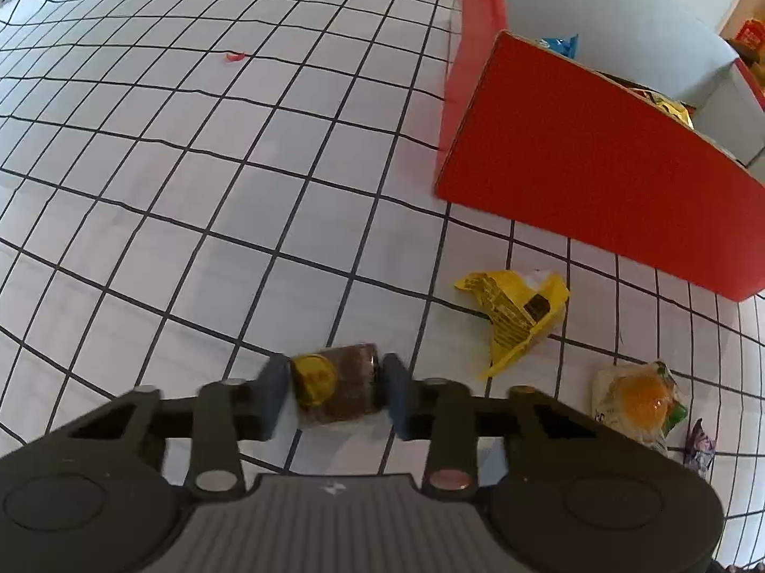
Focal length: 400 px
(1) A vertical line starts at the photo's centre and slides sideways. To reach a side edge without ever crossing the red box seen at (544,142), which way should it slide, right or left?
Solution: Left
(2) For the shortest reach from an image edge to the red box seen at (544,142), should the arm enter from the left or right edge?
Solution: Right
